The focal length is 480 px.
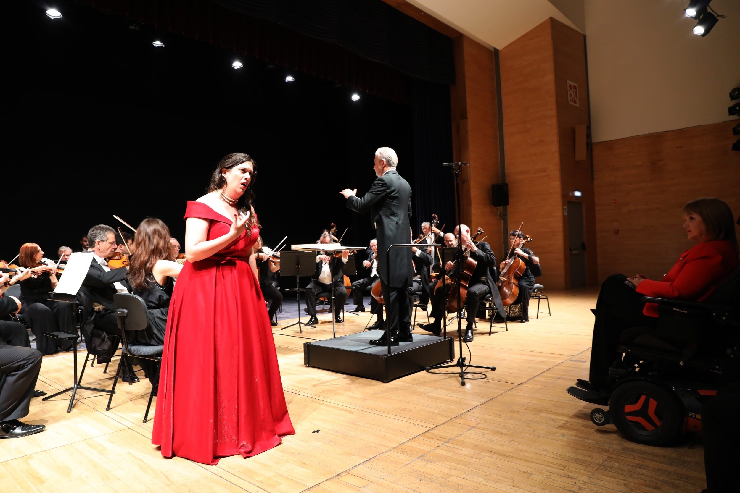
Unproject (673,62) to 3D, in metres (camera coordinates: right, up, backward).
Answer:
(6.40, 3.88, -10.06)

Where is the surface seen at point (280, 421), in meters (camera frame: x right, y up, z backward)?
(-0.48, -0.93, -2.53)

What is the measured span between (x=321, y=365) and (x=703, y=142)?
989 cm

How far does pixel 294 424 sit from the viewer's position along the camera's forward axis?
272 cm

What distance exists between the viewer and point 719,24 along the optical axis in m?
9.59

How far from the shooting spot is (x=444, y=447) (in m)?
2.35

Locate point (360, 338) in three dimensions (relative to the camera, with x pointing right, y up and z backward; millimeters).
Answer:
(-91, -839, -4363)

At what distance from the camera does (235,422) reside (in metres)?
2.30

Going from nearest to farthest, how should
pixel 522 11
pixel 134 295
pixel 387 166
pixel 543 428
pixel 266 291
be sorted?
pixel 543 428
pixel 134 295
pixel 387 166
pixel 266 291
pixel 522 11

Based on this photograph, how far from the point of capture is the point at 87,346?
403 centimetres

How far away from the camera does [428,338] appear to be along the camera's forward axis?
421 cm

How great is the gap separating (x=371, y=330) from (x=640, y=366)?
3348 mm

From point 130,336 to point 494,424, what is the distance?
255 centimetres

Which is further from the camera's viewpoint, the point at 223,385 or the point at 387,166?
the point at 387,166

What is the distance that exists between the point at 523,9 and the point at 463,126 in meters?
2.60

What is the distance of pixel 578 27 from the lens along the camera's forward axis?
1096cm

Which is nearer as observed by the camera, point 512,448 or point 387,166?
point 512,448

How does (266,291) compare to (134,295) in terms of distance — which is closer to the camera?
(134,295)

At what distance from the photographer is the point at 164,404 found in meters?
2.33

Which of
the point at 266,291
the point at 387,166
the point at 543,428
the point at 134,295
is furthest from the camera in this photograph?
the point at 266,291

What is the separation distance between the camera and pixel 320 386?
11.5 ft

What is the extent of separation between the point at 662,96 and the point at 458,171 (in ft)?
30.2

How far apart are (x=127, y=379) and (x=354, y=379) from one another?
1.92 m
